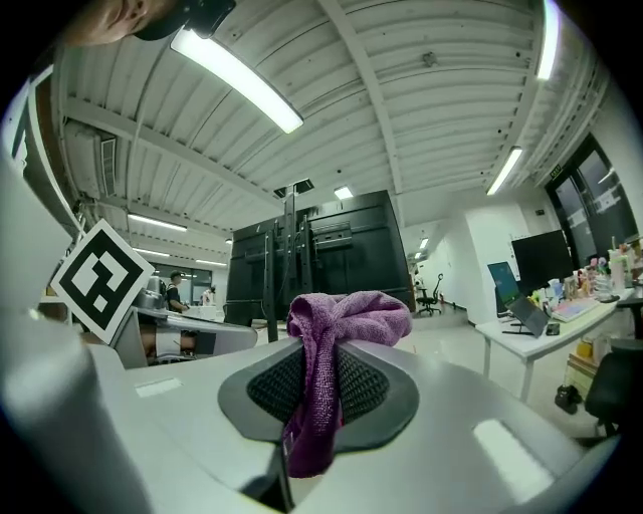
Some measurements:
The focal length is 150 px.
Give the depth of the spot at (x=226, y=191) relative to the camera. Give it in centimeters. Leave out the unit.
227.0
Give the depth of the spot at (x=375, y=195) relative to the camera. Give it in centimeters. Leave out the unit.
83.9
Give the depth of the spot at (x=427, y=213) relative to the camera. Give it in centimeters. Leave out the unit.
324.5
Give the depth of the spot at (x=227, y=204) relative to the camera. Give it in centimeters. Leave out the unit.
261.8
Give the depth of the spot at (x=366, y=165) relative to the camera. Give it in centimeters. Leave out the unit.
201.0
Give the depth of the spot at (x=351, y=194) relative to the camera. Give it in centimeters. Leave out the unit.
207.8
